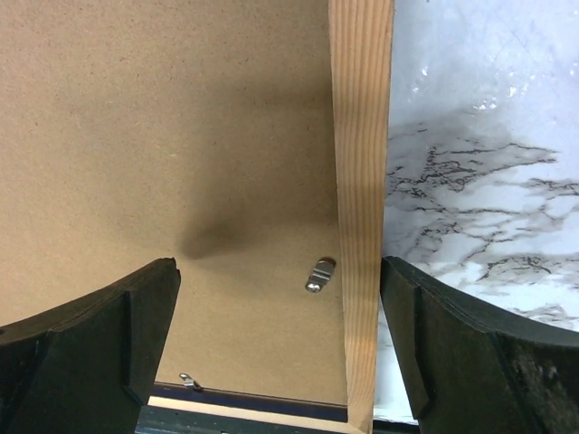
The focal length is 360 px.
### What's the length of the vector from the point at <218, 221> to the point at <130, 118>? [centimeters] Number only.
5.2

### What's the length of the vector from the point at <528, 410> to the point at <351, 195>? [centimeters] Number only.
7.5

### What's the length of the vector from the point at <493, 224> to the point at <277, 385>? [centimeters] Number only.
15.6

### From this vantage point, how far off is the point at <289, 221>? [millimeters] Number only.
145

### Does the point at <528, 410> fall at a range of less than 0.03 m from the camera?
No

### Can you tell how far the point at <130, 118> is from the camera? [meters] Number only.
0.132

